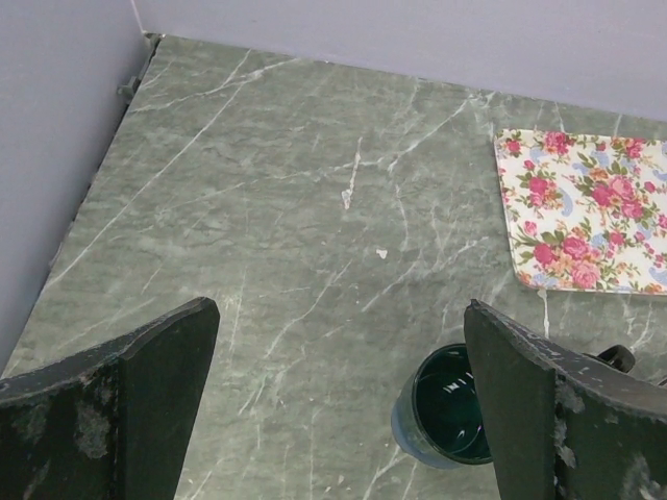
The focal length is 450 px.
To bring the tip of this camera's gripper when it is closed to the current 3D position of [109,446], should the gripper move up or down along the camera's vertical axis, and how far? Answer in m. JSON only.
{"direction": "down", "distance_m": 0.019}

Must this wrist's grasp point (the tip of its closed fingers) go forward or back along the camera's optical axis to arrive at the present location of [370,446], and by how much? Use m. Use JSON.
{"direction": "forward", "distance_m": 0.249}

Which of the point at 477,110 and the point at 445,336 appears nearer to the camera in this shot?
the point at 445,336

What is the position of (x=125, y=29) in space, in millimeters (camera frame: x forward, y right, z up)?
(562, -254, 270)

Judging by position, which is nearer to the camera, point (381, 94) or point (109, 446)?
point (109, 446)

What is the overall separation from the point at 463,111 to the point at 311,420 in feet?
1.381

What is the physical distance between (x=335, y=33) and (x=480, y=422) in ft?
1.584

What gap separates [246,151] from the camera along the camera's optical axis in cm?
53.3

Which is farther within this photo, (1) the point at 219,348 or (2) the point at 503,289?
(2) the point at 503,289

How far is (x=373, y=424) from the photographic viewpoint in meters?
0.407

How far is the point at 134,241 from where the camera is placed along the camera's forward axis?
475mm

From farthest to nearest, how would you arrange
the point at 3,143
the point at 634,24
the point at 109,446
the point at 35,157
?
the point at 634,24 > the point at 35,157 > the point at 3,143 > the point at 109,446

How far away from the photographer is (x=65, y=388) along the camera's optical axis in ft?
0.253

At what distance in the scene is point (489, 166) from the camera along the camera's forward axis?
1.779 ft

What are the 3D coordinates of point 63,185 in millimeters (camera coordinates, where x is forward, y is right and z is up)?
(486, -284, 67)

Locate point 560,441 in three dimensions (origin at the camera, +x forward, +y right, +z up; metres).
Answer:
(0.077, 0.040, -0.034)

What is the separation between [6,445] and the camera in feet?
0.206

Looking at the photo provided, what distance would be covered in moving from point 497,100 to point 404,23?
0.526 ft

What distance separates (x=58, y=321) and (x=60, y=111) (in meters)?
0.209

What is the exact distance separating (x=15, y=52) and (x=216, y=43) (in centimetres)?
26.5

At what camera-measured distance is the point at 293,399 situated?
414 millimetres

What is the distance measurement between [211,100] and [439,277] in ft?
1.151

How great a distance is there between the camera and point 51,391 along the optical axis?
0.075 meters

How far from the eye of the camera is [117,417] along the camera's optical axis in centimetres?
9.0

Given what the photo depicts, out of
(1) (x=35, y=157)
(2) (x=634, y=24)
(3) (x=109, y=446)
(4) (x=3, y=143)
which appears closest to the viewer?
(3) (x=109, y=446)

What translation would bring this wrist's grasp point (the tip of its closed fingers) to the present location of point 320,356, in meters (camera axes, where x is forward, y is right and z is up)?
(0.283, -0.014, -0.084)

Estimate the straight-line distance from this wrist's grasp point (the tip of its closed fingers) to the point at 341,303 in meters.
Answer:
0.309
